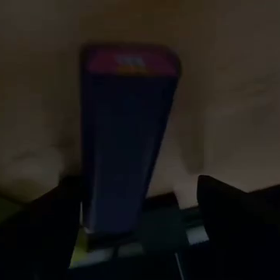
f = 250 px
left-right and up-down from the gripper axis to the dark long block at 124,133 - Left: 1 centimetre / up: 3 centimetres.
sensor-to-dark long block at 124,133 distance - 7 centimetres.
